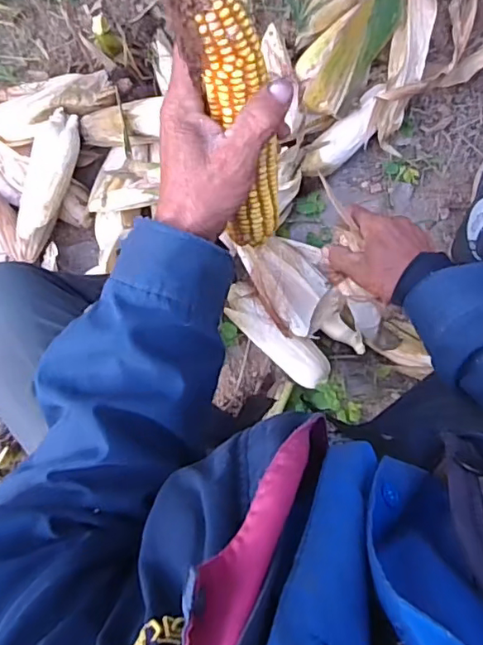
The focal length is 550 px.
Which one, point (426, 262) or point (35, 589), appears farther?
point (426, 262)

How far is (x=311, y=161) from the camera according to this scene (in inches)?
36.19

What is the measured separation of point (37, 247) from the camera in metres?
0.910

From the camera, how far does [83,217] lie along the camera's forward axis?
94.0 centimetres

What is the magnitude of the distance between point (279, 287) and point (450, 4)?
1.826ft

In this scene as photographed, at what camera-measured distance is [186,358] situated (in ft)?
1.245

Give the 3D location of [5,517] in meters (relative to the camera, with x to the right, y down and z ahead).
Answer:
(-0.143, 0.117, 0.349)

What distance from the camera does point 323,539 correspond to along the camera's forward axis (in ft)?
0.807

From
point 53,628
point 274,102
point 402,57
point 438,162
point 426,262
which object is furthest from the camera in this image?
point 438,162

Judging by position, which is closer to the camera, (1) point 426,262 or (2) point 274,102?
(2) point 274,102

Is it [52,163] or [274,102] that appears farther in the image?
[52,163]

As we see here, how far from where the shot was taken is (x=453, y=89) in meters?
0.915

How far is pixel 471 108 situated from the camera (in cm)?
92.4

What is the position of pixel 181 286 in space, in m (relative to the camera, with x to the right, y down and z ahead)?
(-0.040, -0.025, 0.369)

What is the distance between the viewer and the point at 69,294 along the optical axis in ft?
1.762

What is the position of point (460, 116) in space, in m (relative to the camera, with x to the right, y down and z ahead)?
(0.389, -0.366, 0.927)

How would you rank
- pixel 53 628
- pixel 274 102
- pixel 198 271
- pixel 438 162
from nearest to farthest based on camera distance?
pixel 53 628, pixel 274 102, pixel 198 271, pixel 438 162

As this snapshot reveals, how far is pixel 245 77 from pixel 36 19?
32.38 inches

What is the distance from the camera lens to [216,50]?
319mm

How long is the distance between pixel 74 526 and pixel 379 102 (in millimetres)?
783

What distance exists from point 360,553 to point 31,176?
83.1 centimetres

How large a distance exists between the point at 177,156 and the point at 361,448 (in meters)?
0.221

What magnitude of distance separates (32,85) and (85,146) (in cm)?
12.4
